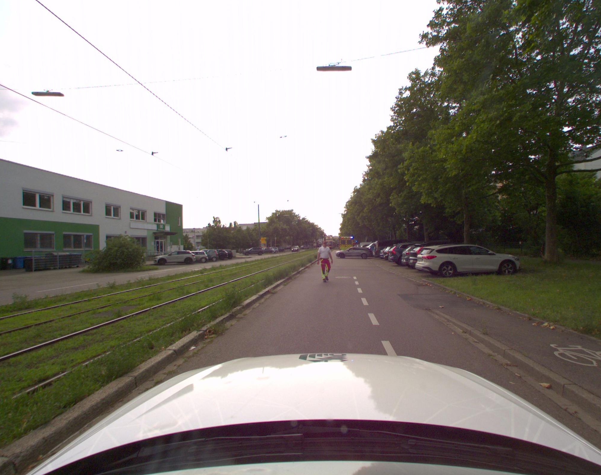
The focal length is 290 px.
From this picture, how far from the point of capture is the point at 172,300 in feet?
29.0

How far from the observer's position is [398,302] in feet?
25.0

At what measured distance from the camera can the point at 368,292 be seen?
30.4 feet

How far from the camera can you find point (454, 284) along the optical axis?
9.43 meters

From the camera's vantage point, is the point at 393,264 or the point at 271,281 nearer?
the point at 271,281

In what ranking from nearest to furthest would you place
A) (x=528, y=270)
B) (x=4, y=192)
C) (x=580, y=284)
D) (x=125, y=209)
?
(x=580, y=284)
(x=528, y=270)
(x=4, y=192)
(x=125, y=209)

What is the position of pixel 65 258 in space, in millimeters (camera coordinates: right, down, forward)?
(-20333, 1836, 26670)

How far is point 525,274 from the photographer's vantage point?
10754 millimetres

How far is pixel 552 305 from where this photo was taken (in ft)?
18.4

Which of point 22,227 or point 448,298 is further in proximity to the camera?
point 22,227

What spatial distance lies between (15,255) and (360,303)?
3274 cm

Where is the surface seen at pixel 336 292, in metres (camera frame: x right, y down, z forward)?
(1.19, 1.76, 9.20)

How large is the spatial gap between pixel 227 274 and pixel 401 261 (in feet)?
39.4

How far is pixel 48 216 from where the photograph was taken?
98.2 ft

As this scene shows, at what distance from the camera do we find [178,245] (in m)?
52.8

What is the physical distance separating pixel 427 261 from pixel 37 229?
34.3m

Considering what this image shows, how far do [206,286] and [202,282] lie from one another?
169cm

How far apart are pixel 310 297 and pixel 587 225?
21.7 metres

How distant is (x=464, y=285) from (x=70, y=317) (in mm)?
10792

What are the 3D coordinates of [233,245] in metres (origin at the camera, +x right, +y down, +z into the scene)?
(-14.96, 1.71, 66.67)

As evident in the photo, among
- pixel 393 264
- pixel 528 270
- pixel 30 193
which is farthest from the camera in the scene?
pixel 30 193

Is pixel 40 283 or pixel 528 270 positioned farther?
pixel 40 283

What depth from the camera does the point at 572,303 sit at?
574 cm
